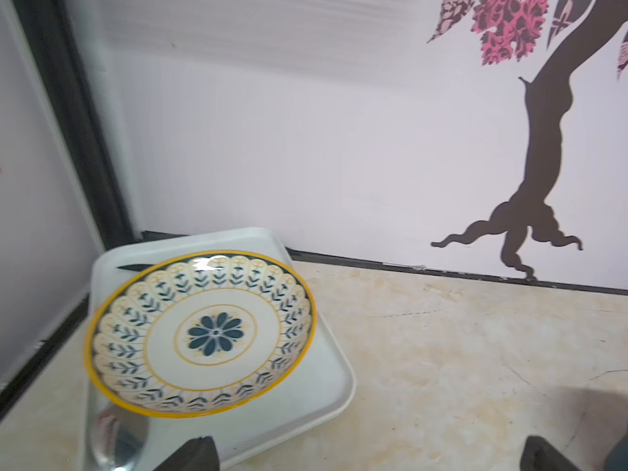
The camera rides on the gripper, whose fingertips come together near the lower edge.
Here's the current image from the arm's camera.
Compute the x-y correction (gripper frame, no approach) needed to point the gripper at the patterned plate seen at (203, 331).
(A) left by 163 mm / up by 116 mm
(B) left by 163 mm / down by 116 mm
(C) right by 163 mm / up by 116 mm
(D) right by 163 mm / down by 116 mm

B

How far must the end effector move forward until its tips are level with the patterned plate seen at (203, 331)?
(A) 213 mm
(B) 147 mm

A

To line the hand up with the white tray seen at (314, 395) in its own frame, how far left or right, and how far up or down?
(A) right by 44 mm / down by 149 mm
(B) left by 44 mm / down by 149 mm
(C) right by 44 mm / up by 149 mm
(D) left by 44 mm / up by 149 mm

B

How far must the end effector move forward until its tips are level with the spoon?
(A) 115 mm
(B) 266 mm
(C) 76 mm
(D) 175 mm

A

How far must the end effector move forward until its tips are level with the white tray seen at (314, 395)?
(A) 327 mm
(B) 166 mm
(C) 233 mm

B

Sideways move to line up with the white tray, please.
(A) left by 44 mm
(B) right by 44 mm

A

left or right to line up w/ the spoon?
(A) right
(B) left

B

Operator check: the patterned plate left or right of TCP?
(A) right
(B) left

B

